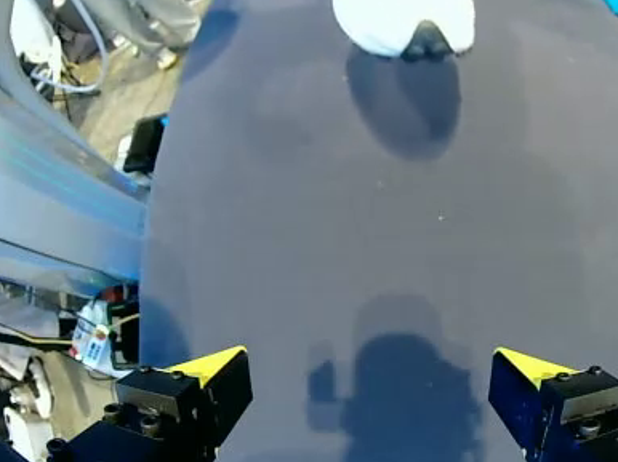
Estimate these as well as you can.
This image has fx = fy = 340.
Tell me if the spot at [258, 74] is beyond 20 inches from the camera.
No

please estimate depth for the spot at [156, 99]
Report lengths in inches.
61.6

What depth does the camera see the spot at [572, 394] at? Report lengths in inches.
2.1

